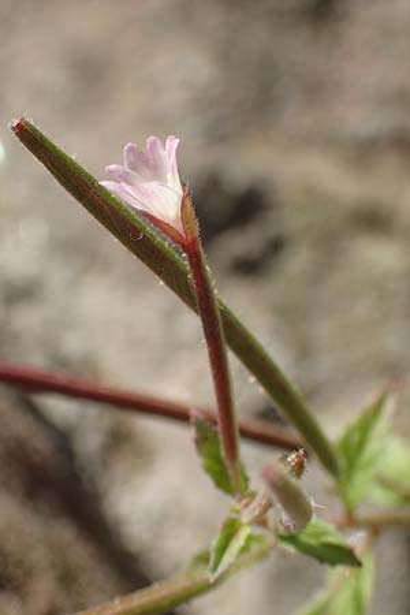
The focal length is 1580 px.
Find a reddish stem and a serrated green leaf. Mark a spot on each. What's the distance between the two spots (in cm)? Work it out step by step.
Reddish stem: pixel (216, 357), depth: about 13.7 cm
Serrated green leaf: pixel (362, 451), depth: about 17.8 cm
Difference across the image: about 2.1 cm
Depth difference = 17.8 - 13.7 = 4.1 cm
Distance = sqrt(difference across the image^2 + depth difference^2) = sqrt(2.1^2 + 4.1^2) = 4.6 cm
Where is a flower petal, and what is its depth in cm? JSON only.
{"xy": [172, 163], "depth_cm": 12.9}
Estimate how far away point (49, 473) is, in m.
0.197
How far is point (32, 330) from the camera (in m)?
0.219
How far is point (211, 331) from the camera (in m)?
0.134
